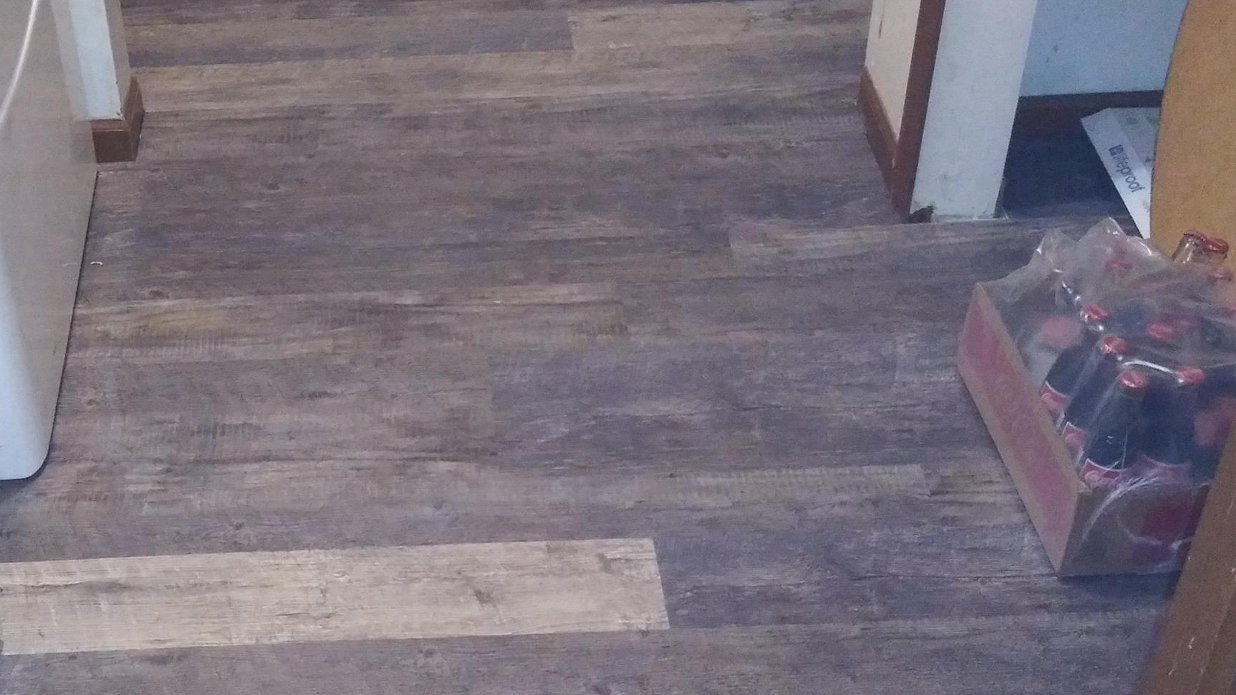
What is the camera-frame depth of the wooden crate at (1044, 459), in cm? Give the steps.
Edge pixels: (957, 353), (1185, 557)
Actual size across the view: about 35.8 cm
Apparent size = sqrt((1185 - 957)^2 + (557 - 353)^2) = 306 px
Focal length: about 1720 px
Distance = focal length * actual size / apparent size = 1720 * 35.8 / 306 = 201.2 cm
